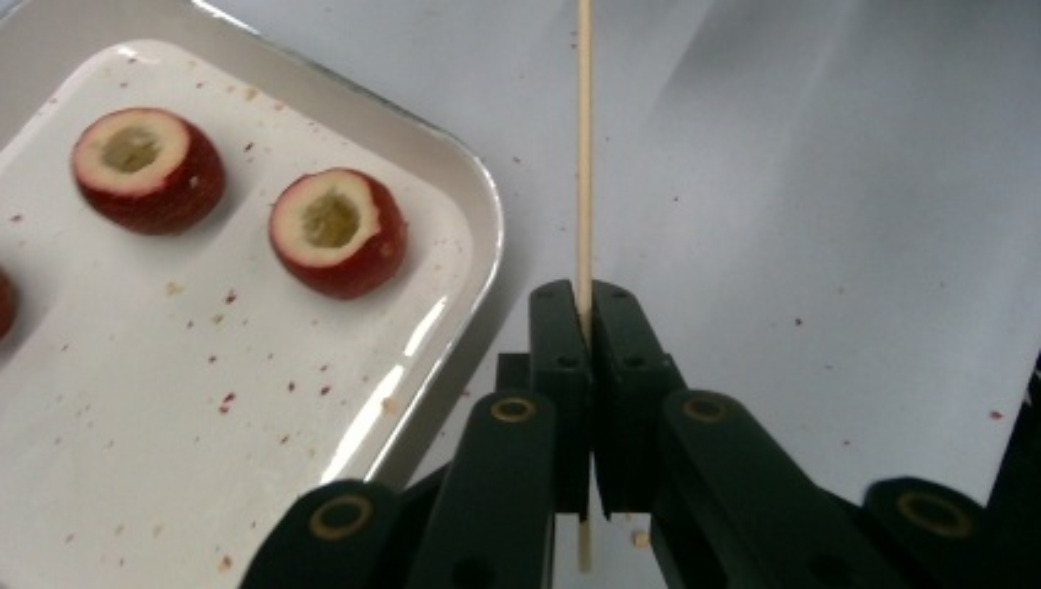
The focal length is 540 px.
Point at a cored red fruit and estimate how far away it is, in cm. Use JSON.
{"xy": [337, 229], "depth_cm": 12.6}
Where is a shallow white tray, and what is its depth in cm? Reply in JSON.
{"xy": [212, 388], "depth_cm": 13.2}
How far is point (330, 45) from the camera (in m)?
0.160
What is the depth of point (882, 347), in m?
0.136
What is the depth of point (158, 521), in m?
0.125
